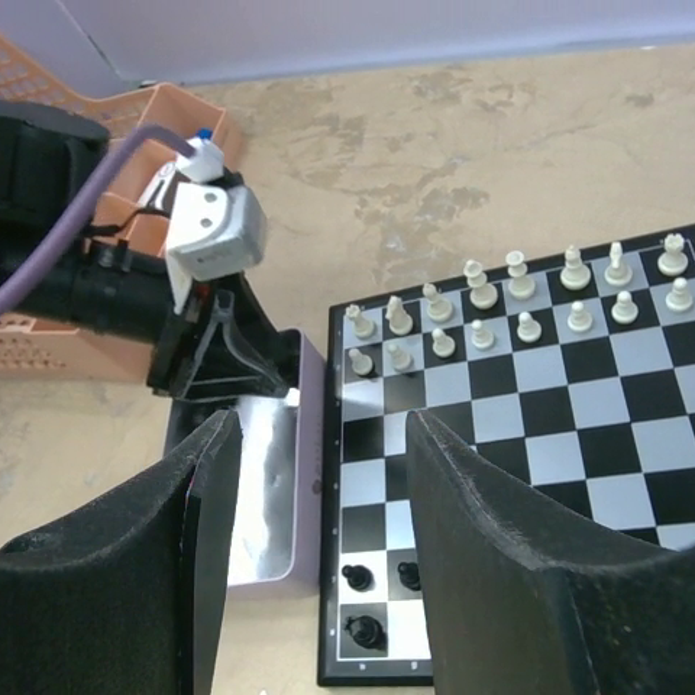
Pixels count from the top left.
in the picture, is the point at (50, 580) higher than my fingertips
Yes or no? No
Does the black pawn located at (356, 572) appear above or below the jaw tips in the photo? Below
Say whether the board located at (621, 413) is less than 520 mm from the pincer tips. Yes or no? Yes
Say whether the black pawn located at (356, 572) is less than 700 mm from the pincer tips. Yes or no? Yes
